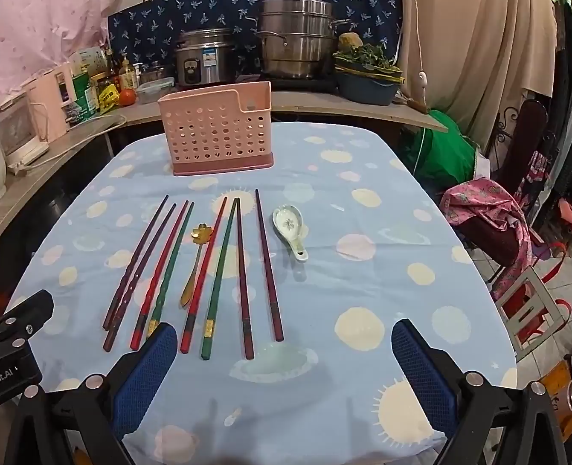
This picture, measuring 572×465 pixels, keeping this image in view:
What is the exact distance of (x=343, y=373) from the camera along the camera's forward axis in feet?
0.649

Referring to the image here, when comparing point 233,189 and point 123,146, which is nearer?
point 233,189

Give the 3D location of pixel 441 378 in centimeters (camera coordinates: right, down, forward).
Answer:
(5.1, 4.7, 6.6)

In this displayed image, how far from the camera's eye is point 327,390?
7.35 inches

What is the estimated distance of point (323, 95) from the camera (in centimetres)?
83.1

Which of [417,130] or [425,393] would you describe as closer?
[425,393]

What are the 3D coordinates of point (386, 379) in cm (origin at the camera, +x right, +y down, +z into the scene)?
(8.7, 12.6, 19.1)

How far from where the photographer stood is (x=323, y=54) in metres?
0.789

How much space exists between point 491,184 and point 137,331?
118.1cm

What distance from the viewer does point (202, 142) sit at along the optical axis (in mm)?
416

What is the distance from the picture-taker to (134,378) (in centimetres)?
6.8

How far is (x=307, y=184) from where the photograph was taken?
413 millimetres

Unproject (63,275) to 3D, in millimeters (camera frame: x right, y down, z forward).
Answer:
(-312, 53, 269)

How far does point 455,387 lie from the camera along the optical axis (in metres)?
0.060

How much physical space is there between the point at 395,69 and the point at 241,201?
75.0cm

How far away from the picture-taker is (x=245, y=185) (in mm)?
409

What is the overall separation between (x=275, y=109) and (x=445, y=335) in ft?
2.245

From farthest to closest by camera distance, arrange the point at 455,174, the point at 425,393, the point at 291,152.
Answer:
the point at 455,174 → the point at 291,152 → the point at 425,393

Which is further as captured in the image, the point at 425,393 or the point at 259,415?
the point at 259,415

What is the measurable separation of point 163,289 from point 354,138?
0.535 meters

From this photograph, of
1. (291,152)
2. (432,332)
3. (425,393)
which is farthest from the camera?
(291,152)

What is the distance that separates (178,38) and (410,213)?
104.3 centimetres

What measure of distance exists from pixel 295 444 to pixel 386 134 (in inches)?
35.16
